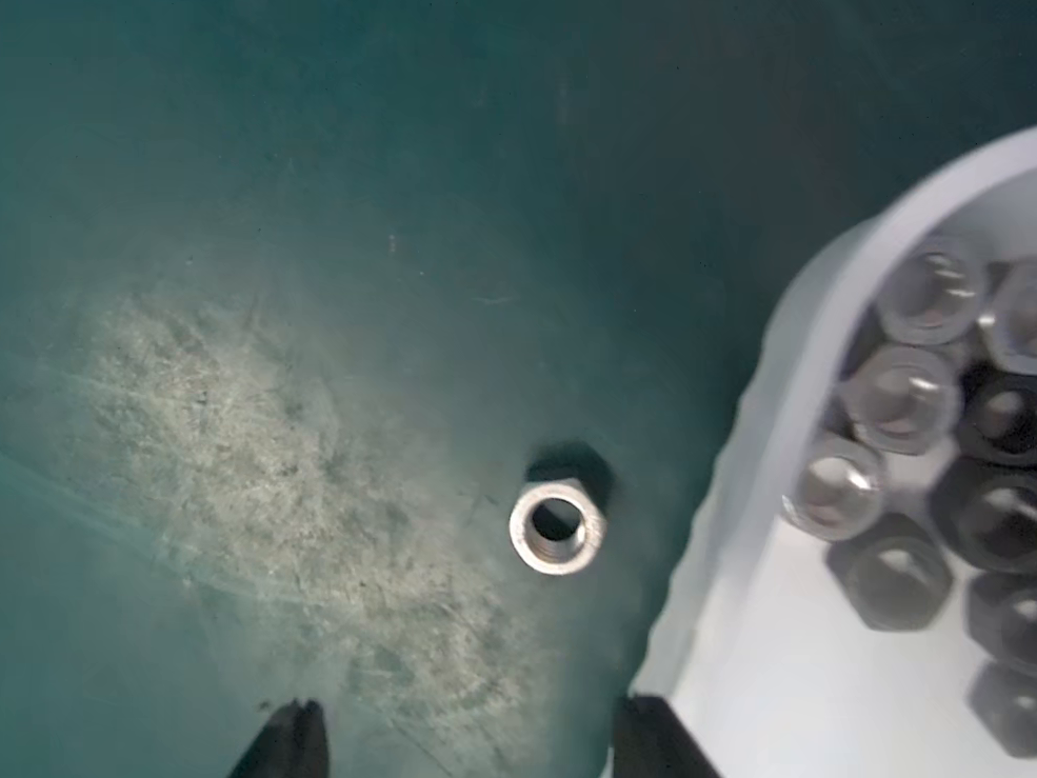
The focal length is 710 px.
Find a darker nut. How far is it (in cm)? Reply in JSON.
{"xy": [892, 572], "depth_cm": 17.7}
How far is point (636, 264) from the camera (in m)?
0.185
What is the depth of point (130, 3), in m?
0.197
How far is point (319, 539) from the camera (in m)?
0.206
